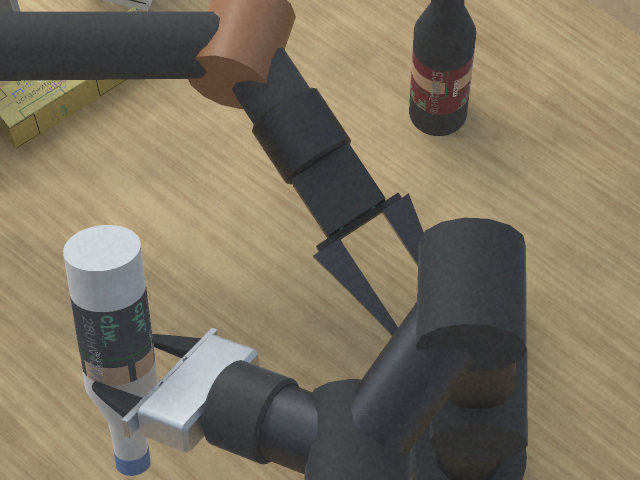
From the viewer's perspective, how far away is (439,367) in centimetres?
118.8

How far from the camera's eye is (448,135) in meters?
1.68

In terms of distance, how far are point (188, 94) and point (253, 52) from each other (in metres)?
0.28

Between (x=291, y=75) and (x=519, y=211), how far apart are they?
12.10 inches

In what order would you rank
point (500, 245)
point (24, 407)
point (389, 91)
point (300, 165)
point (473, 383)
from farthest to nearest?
1. point (389, 91)
2. point (24, 407)
3. point (300, 165)
4. point (473, 383)
5. point (500, 245)

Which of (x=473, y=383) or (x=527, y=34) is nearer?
(x=473, y=383)

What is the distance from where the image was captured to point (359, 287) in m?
1.45

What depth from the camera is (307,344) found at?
5.135 ft

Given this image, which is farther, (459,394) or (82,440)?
(82,440)

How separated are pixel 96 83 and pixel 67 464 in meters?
0.41

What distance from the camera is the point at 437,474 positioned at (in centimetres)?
146.2

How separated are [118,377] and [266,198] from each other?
38.2 centimetres

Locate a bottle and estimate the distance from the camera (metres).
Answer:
(113,327), 1.280 metres

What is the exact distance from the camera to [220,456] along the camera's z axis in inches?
59.49

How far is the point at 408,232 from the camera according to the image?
4.762 feet

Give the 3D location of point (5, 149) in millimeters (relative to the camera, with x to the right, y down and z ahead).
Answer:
(-322, -93, 1677)

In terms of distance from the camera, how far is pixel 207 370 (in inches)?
51.28

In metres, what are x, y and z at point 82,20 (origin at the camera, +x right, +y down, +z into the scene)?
(-0.206, -0.190, 1.420)
